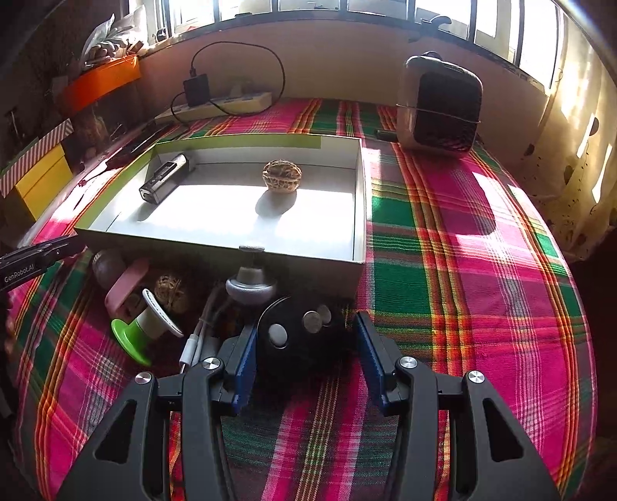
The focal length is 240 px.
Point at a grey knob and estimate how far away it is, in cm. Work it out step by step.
Pixel: (251, 285)
Edges: (236, 302), (264, 275)
Size in pixels = √((264 - 236)² + (302 - 275)²) = 39 px
Physical size ≈ 1.9 cm
Distance = focal length × physical size / size in pixels = 240 × 1.9 / 39 = 11.7 cm
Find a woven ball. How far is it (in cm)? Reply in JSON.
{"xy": [172, 293], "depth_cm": 11.2}
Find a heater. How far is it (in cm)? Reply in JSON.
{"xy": [440, 104], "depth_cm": 20.2}
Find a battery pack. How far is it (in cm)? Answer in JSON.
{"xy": [164, 183], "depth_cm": 19.9}
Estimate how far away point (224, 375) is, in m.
0.07
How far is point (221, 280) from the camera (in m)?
0.14
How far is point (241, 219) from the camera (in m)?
0.18
